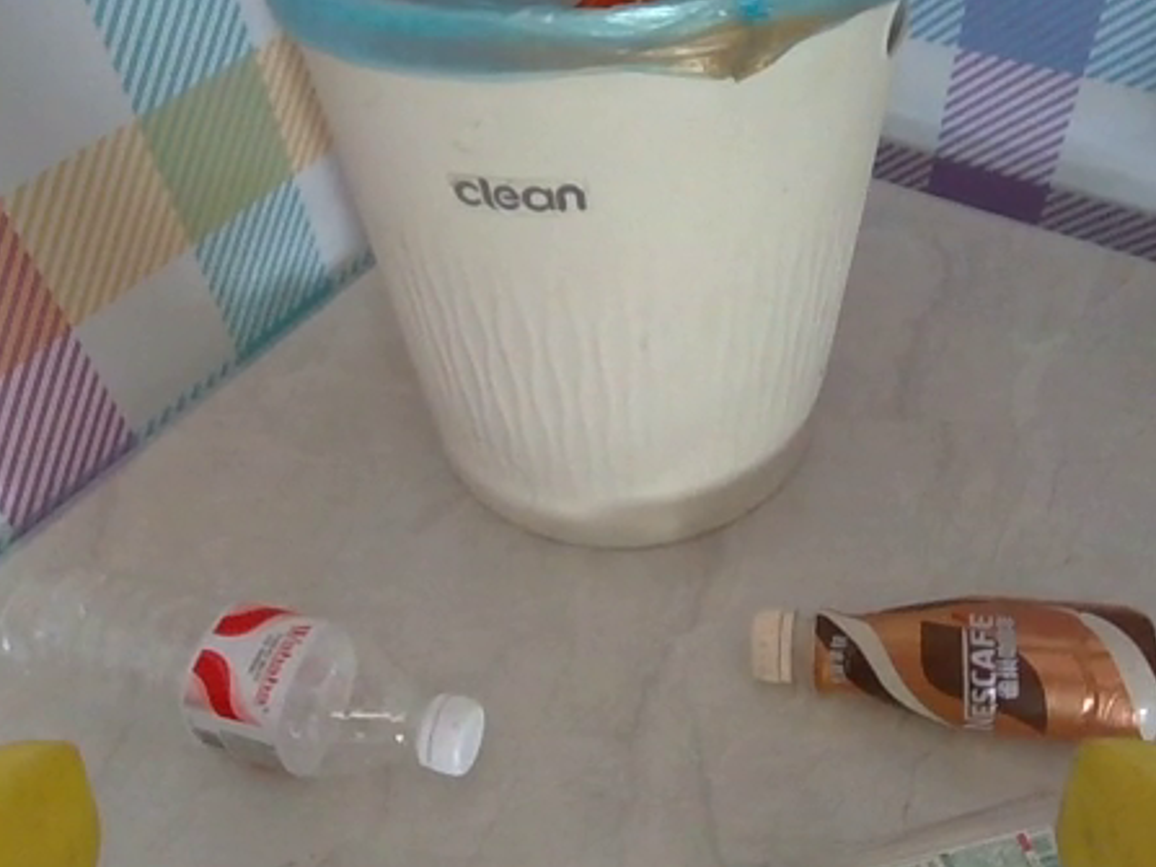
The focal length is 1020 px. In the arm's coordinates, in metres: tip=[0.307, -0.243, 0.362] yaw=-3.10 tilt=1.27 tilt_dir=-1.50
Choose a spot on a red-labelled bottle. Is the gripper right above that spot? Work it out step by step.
Red-labelled bottle: at (285, 689)
Going straight down, the gripper lands: below the image
Offset right in the image ≈ -0.142 m
Offset up in the image ≈ 0.183 m
Image right, in the arm's axes = (cos(yaw), sin(yaw)) = (cos(-3.10), sin(-3.10)) = (-0.999, -0.042)
Image up, in the arm's axes = (-sin(yaw), cos(yaw)) = (0.042, -0.999)
Move = offset right · image right + offset up · image up = -0.142 · (-0.999, -0.042) + 0.183 · (0.042, -0.999) = (0.150, -0.177) m
Target = tip + move = (0.307, -0.243) + (0.150, -0.177) = (0.457, -0.420) m
Length of the move = √(0.150² + (-0.177)²) = 0.232 m
Lined up (within 0.02 m)? 0.232 ≥ 0.02, so no
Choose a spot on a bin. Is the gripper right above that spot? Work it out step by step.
Bin: at (609, 283)
Going straight down, the gripper lands: below the image
Offset right in the image ≈ 0.003 m
Offset up in the image ≈ 0.274 m
Image right, in the arm's axes = (cos(yaw), sin(yaw)) = (cos(-3.10), sin(-3.10)) = (-0.999, -0.042)
Image up, in the arm's axes = (-sin(yaw), cos(yaw)) = (0.042, -0.999)
Move = offset right · image right + offset up · image up = 0.003 · (-0.999, -0.042) + 0.274 · (0.042, -0.999) = (0.009, -0.274) m
Target = tip + move = (0.307, -0.243) + (0.009, -0.274) = (0.316, -0.517) m
Length of the move = √(0.009² + (-0.274)²) = 0.274 m
Lined up (within 0.02 m)? 0.274 ≥ 0.02, so no
